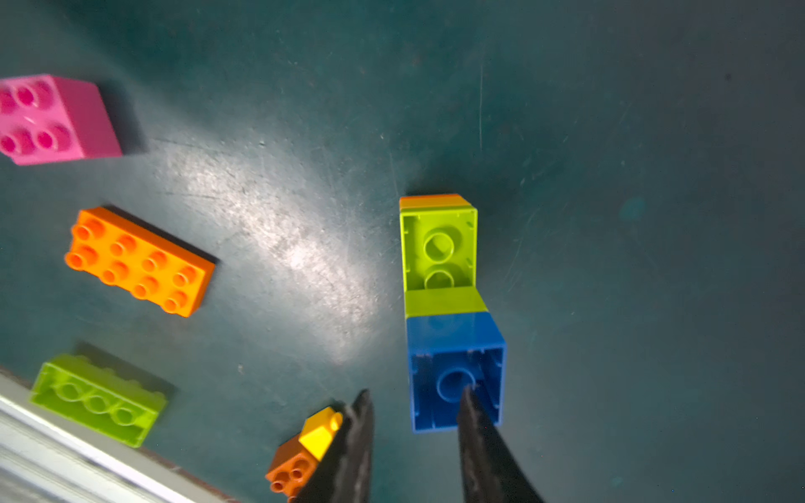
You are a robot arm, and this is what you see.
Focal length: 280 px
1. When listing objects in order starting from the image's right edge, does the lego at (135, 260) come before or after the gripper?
after
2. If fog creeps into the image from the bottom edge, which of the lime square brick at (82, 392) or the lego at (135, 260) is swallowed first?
the lime square brick
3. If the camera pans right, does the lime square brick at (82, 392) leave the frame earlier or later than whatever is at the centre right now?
earlier
